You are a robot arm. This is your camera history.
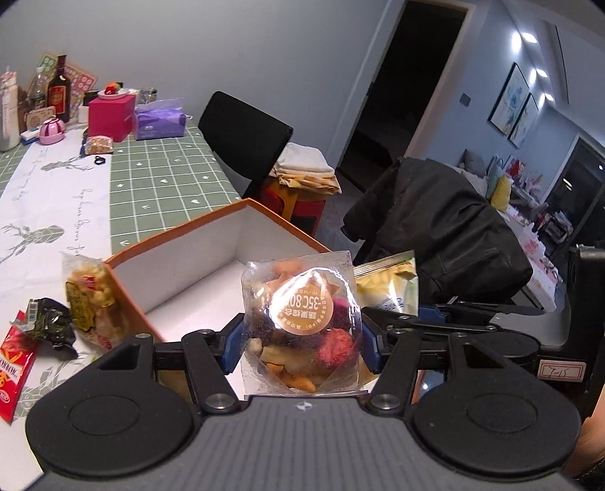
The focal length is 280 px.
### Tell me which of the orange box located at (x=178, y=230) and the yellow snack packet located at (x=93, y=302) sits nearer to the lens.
yellow snack packet

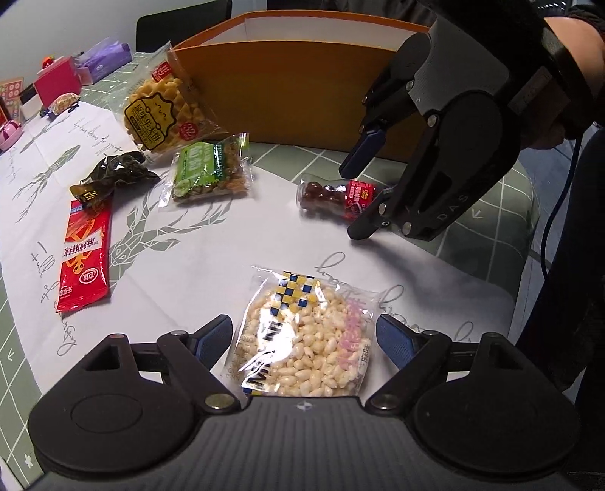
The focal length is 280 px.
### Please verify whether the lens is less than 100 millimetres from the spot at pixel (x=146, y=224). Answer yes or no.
No.

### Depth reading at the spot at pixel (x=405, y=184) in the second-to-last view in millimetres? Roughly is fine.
700

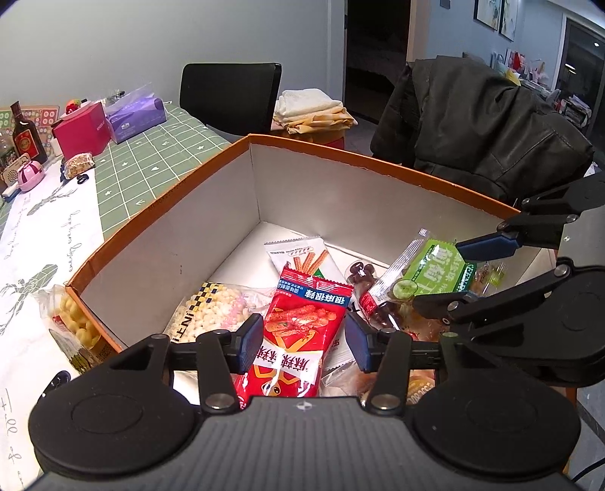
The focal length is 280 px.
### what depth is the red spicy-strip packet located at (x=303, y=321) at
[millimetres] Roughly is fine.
211

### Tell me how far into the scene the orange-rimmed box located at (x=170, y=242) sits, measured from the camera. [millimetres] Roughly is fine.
211

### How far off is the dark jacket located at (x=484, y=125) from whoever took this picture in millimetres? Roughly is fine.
427

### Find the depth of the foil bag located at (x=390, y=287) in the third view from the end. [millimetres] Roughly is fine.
216

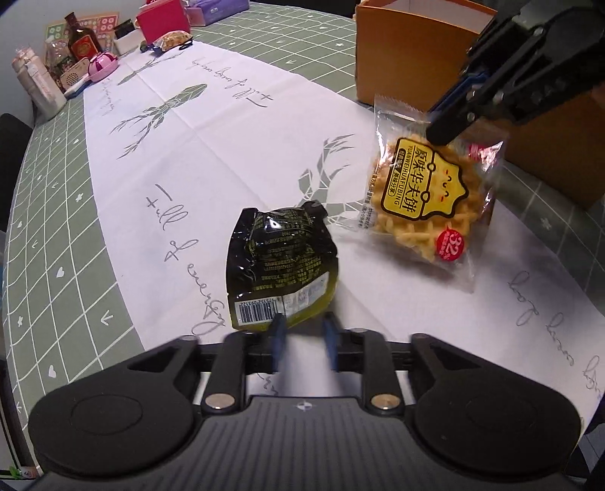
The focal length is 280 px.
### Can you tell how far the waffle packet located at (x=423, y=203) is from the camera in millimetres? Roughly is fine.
161

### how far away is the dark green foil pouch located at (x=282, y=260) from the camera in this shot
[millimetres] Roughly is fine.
134

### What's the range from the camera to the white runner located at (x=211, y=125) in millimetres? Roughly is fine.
282

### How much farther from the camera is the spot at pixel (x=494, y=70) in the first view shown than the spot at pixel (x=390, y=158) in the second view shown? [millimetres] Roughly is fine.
1449

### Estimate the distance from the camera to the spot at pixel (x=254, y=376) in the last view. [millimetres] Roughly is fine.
162

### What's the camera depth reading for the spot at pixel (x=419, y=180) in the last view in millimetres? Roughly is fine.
160

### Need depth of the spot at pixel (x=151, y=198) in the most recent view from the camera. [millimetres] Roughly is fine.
241

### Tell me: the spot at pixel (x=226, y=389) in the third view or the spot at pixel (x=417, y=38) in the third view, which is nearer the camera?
spot at pixel (x=226, y=389) in the third view

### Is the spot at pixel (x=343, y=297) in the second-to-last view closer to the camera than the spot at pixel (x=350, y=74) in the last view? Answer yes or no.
Yes.

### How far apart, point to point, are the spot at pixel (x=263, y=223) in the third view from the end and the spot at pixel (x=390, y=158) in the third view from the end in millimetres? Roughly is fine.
146

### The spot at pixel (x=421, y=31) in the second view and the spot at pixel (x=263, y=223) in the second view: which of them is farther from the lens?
spot at pixel (x=421, y=31) in the second view

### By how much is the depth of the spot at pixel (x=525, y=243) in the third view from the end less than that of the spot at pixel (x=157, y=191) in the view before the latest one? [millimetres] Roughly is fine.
184

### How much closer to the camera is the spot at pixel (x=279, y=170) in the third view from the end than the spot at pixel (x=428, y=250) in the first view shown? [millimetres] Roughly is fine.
362

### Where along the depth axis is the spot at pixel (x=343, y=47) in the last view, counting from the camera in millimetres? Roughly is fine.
354

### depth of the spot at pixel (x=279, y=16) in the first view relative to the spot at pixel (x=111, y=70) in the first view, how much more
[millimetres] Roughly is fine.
170

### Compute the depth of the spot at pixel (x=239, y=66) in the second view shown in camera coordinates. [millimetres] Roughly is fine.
211

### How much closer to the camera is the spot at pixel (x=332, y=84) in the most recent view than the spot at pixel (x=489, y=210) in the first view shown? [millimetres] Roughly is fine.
316

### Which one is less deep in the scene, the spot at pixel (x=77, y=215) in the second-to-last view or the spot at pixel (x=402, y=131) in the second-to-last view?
spot at pixel (x=77, y=215) in the second-to-last view

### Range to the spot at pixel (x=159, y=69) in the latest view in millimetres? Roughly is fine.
411

